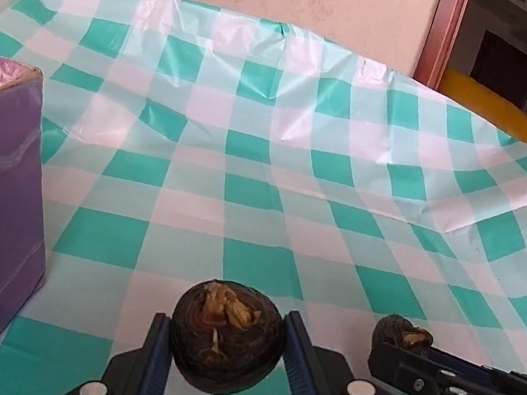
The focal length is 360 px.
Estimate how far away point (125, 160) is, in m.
0.338
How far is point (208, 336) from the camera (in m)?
0.109
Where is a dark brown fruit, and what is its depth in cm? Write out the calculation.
Pixel: (225, 334)
Edges: (227, 281), (227, 393)
Apparent size = 393 − 281 = 112 px
Actual size ≈ 3.7 cm
Distance = focal length × actual size / apparent size = 360 × 3.7 / 112 = 11.9 cm
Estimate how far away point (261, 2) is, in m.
0.795
